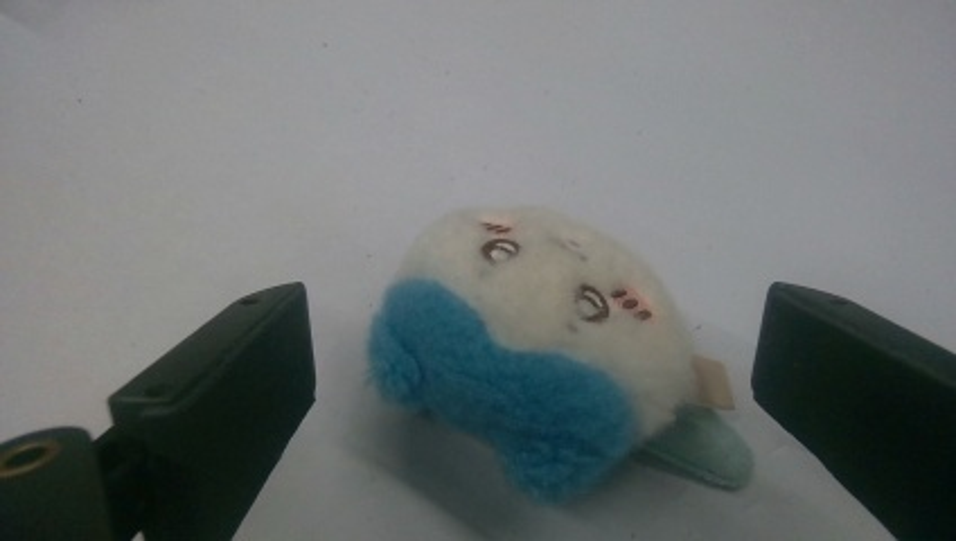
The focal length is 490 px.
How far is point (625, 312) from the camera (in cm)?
9.3
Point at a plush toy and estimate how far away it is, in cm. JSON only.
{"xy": [528, 341], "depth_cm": 8.6}
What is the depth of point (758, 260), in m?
0.144
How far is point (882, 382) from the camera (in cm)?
6.6
